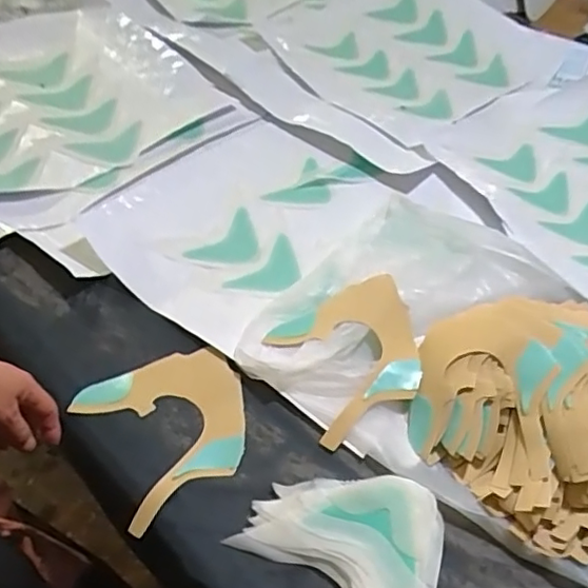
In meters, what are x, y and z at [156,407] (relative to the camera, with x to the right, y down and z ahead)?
(-0.150, 0.126, 0.685)

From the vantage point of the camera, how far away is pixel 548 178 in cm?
92.7

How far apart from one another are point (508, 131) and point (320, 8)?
0.495 m

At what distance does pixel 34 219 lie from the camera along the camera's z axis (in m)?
0.863

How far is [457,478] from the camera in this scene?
2.068 ft

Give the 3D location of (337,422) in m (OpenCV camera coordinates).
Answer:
(0.047, 0.139, 0.654)

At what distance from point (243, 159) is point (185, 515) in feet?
1.850

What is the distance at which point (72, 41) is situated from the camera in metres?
1.133

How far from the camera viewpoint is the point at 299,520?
0.580 meters

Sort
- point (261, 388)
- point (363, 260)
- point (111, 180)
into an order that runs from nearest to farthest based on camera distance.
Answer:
point (261, 388) → point (363, 260) → point (111, 180)

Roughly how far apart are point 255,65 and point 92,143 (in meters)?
0.319

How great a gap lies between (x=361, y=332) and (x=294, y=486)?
195mm

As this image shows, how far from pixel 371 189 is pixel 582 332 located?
406mm

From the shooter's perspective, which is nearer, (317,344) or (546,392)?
(546,392)

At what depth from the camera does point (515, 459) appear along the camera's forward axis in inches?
23.59

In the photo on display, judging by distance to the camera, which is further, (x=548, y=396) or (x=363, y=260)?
(x=363, y=260)

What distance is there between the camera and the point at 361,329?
27.79 inches

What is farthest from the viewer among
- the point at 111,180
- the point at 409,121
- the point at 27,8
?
the point at 27,8

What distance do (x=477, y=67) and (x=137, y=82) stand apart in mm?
600

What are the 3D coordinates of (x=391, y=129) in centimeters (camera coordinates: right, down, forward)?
(15.9, -26.2, 101.2)

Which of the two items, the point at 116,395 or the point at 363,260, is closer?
the point at 116,395

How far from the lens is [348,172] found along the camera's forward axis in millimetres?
956

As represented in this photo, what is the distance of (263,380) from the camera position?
2.259 ft
